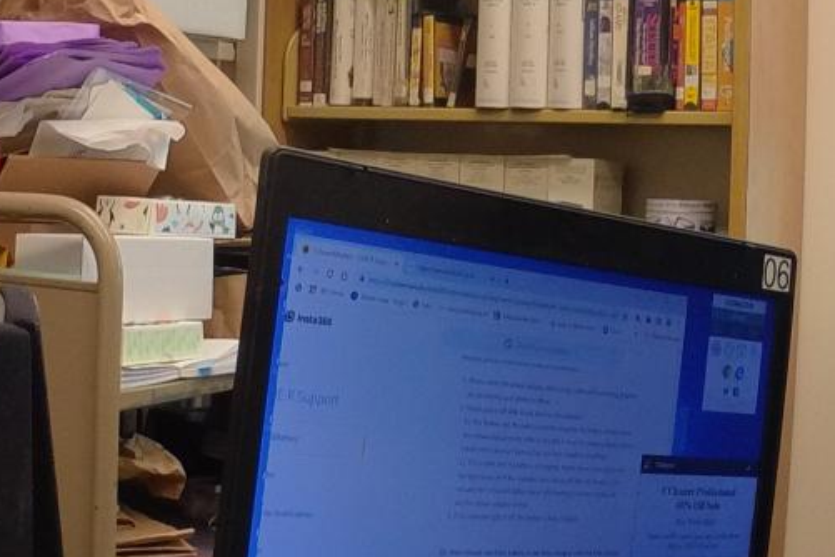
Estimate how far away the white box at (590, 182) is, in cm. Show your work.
Endpoints: (547, 198), (622, 198)
Real size ≈ 15.5 cm
Size in the image = 622 − 547 = 75 px
Focal length ≈ 1450 px
Depth = focal length × real size ÷ size in the image = 1450 × 15.5 ÷ 75 = 299.7 cm
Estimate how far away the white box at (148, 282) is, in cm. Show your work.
Endpoints: (11, 268), (213, 273)
Real size ≈ 26.3 cm
Size in the image = √((213 − 11)² + (273 − 268)²) = 202 px
Depth = focal length × real size ÷ size in the image = 1450 × 26.3 ÷ 202 = 188.8 cm
